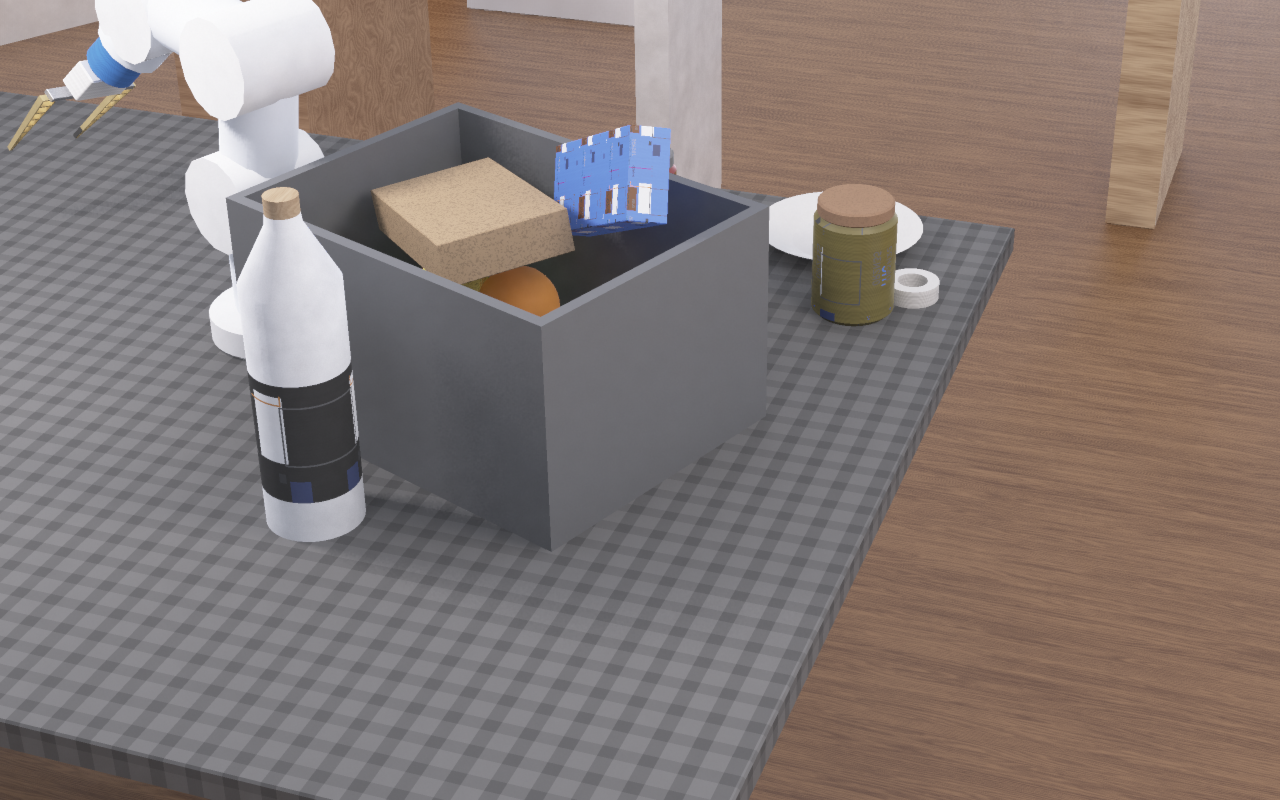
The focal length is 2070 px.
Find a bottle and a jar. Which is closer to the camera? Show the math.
Bottle: at (300, 378), depth ~ 172.1 cm
Jar: at (854, 254), depth ~ 208.3 cm
Compare the depths: 172.1 < 208.3
Answer: bottle
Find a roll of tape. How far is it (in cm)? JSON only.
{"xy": [915, 288], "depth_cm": 216.1}
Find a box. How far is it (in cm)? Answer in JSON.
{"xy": [472, 221], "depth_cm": 185.6}
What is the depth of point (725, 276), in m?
1.849
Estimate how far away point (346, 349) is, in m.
1.746
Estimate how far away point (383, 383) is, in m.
1.850
